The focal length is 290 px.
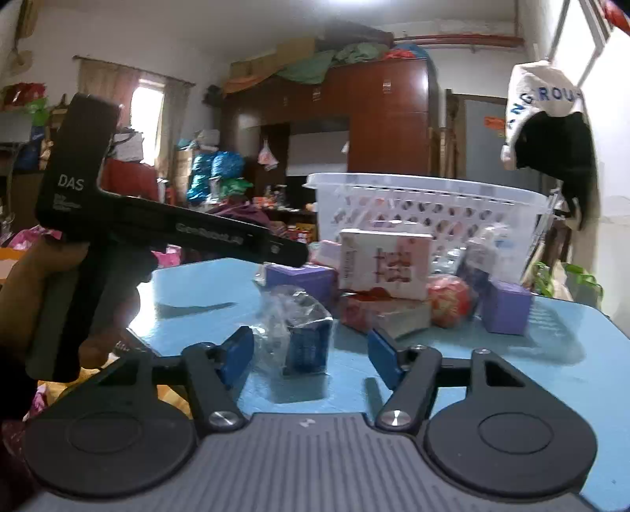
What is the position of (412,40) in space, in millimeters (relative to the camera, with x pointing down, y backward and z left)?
(-2440, -2397, -1099)

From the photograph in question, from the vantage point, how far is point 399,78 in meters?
2.233

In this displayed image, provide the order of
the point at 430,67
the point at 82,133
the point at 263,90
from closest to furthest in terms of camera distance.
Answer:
the point at 82,133 → the point at 430,67 → the point at 263,90

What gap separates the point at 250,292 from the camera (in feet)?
1.000

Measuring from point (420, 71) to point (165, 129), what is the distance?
123.71 inches

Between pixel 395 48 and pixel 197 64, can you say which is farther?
pixel 197 64

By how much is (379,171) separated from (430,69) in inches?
48.43

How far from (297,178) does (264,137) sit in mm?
647

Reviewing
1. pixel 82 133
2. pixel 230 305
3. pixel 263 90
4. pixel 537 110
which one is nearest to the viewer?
pixel 82 133

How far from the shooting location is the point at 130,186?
2.635m

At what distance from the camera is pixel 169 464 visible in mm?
41

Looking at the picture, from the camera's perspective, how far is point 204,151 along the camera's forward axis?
3415 millimetres

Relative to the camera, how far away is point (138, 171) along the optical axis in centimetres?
270.9

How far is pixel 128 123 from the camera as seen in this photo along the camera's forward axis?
2794 mm

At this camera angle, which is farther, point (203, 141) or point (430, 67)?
point (203, 141)

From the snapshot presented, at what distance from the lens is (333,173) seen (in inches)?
12.32

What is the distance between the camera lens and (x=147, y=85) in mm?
2925

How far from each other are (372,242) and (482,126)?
2790 mm

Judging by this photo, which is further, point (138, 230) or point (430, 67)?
point (430, 67)

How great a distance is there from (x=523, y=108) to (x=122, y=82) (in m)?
3.998

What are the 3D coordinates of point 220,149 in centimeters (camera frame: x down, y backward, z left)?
(-152.2, -359.3, 122.9)

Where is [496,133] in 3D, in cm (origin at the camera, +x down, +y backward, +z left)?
(-119.0, -211.8, -169.0)

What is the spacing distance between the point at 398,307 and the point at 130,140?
3393 millimetres
